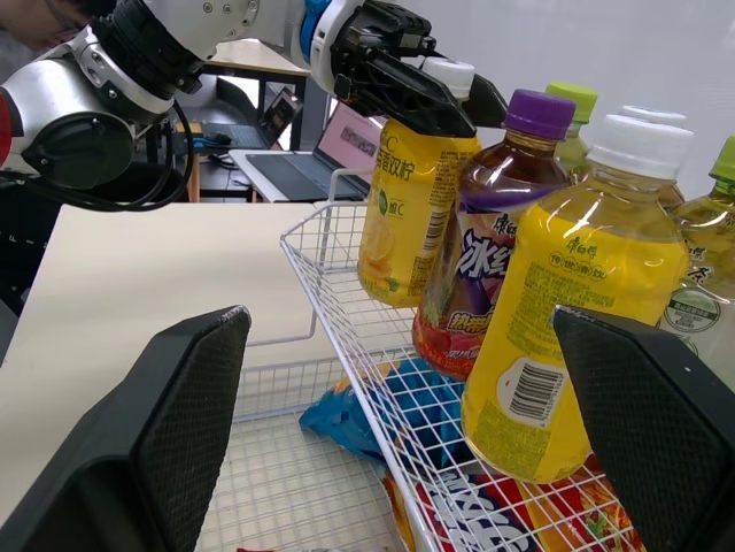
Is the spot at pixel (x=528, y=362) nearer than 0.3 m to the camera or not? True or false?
True.
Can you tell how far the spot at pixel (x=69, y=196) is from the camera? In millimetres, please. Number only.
315
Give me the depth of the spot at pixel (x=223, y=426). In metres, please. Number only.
0.084
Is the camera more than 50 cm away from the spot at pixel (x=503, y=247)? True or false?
False.
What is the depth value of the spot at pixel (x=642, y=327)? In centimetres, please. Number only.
8.1
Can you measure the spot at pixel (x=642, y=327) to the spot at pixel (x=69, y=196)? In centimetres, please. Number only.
35.8
